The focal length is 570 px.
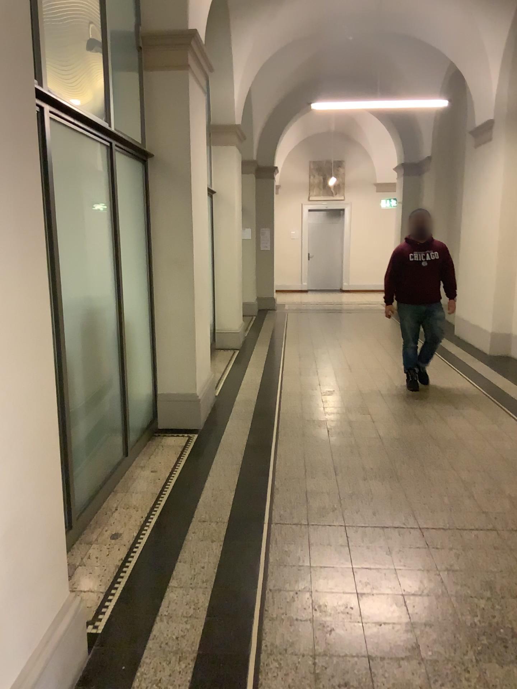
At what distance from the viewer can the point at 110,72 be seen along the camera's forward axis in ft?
13.6

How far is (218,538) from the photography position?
3.01 metres

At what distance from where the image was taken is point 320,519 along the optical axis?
3.19 m

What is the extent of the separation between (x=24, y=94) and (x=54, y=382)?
84cm

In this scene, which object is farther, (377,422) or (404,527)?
(377,422)

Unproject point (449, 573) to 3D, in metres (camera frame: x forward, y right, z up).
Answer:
(2.67, 0.90, -1.10)

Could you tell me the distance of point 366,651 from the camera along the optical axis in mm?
2178

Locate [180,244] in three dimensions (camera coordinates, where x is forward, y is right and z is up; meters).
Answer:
(4.50, -0.61, 0.72)

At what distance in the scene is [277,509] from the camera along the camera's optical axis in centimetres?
332

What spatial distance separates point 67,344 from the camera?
2.91m

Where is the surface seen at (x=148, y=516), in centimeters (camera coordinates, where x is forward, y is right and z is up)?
(323, -62, -102)

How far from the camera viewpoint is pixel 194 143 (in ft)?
14.5

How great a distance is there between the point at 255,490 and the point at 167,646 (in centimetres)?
143

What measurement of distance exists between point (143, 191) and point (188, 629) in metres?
3.19

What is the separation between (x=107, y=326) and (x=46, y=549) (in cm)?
189

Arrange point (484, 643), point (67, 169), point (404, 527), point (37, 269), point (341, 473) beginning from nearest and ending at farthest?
point (37, 269), point (484, 643), point (67, 169), point (404, 527), point (341, 473)

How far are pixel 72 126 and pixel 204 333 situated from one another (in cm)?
219

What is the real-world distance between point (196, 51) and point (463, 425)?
3642mm

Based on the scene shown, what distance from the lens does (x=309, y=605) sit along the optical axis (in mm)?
2445

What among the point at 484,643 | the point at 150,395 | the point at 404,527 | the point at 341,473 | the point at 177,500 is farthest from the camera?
the point at 150,395

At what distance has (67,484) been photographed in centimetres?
205

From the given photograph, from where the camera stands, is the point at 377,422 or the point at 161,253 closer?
the point at 161,253
